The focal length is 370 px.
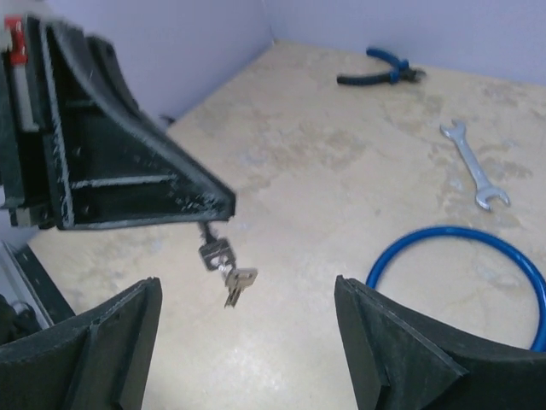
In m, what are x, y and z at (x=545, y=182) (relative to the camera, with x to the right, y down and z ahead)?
(0.334, -0.028, 0.470)

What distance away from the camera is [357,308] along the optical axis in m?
0.12

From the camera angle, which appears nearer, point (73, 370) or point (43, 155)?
point (73, 370)

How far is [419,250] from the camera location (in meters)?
0.45

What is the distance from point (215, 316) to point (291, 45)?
65.8cm

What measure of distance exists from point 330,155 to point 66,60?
0.46 meters

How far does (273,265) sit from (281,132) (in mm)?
271

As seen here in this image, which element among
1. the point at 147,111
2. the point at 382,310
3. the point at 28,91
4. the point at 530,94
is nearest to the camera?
the point at 382,310

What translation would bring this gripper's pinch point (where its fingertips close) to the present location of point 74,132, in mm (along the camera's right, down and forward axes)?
(-87, -64, 28)

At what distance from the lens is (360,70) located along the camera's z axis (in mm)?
725

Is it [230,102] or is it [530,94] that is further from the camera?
[230,102]

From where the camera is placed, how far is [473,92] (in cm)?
60.7

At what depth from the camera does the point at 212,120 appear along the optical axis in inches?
29.17

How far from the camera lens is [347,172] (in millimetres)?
560

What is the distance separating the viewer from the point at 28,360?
6.0 centimetres

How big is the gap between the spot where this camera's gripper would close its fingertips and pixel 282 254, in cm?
34.7

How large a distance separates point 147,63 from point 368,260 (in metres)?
0.56

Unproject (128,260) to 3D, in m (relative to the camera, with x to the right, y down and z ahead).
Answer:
(-0.221, 0.085, 0.551)

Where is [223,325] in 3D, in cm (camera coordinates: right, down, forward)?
(-6.0, 14.7, 44.6)

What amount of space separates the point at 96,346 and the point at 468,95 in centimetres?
66.3

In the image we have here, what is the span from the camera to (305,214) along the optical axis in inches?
20.72

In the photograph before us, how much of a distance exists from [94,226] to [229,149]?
49.6 cm

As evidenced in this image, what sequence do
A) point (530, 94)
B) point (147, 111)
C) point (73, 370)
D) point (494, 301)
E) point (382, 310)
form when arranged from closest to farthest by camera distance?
point (73, 370)
point (382, 310)
point (494, 301)
point (530, 94)
point (147, 111)

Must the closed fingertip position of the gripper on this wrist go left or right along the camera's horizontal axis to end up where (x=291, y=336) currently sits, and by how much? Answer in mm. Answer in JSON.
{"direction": "right", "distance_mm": 30}

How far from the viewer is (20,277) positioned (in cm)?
58.1

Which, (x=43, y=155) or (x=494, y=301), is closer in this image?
(x=43, y=155)

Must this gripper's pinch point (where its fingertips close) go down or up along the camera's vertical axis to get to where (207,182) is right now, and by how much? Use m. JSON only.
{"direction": "up", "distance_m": 0.040}
